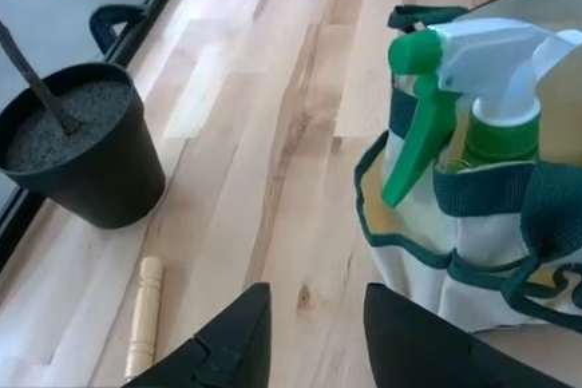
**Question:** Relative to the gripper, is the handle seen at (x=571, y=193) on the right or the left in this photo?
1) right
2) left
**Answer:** 1

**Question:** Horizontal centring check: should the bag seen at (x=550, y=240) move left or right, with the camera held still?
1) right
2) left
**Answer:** 2

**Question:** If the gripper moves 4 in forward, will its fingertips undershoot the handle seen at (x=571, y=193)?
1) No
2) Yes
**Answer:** 1

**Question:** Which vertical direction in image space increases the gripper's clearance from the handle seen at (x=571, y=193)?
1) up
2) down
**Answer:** 2

